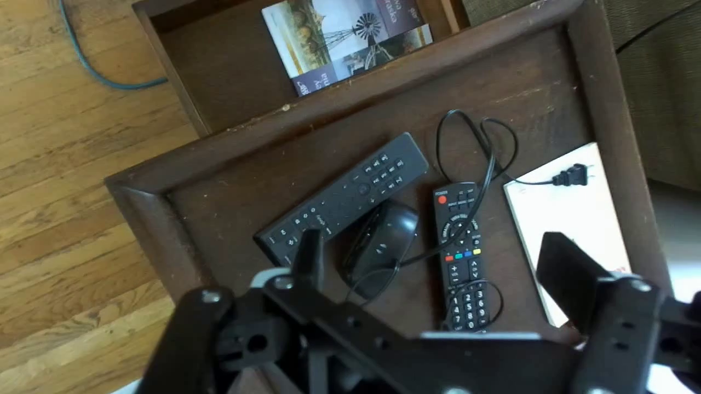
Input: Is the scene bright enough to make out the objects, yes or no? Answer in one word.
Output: Yes
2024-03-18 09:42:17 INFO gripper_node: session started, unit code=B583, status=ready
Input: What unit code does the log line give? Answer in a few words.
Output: The unit code is B583.
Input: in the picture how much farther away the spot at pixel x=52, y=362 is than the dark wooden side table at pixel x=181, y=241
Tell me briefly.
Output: 0.602 metres behind.
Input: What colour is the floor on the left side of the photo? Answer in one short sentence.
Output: The floor is a light yellowish brown.
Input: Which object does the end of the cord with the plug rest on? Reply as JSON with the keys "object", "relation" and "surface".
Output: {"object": "black plug", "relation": "on", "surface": "white book or pad"}
